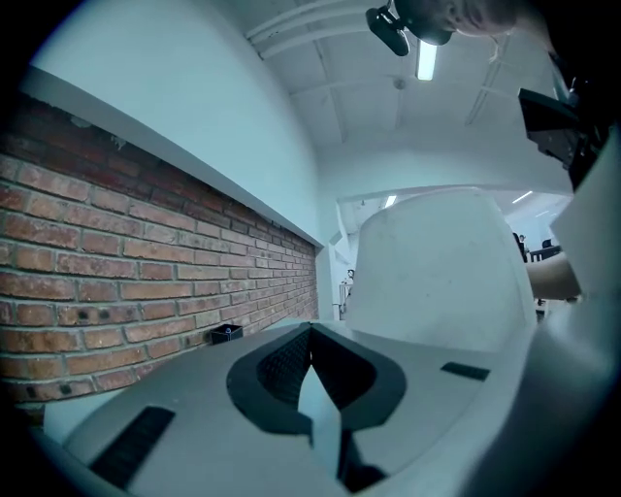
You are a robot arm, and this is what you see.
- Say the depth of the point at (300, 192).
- The camera sees the point at (300, 192) at a depth of 1.279 meters.
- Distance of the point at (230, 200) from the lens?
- The z-distance from the camera to the point at (230, 200) is 0.658 meters.
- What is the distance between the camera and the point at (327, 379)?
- The camera's distance to the point at (327, 379) comes out to 0.081 meters.
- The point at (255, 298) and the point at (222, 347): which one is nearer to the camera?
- Out of the point at (255, 298) and the point at (222, 347), closest to the camera is the point at (222, 347).
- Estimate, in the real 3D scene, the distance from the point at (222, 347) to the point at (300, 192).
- The actual distance between the point at (222, 347) and the point at (300, 192) is close to 1.341 meters.
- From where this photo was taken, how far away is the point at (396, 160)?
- In this image, the depth of the point at (396, 160) is roughly 1.875 meters.
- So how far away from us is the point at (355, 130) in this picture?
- In this image, the depth of the point at (355, 130) is roughly 2.045 meters.
